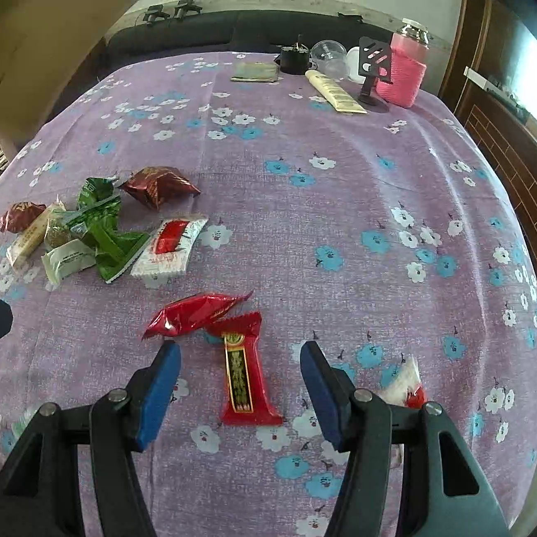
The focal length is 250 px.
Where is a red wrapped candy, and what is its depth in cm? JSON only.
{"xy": [197, 314], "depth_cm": 14.0}
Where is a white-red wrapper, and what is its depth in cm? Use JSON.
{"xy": [407, 384], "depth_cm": 13.0}
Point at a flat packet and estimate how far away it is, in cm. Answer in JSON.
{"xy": [256, 72], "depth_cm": 35.8}
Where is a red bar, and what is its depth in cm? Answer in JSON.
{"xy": [243, 376], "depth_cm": 13.2}
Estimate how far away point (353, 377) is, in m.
0.142
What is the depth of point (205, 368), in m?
0.150
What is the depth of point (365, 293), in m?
0.168
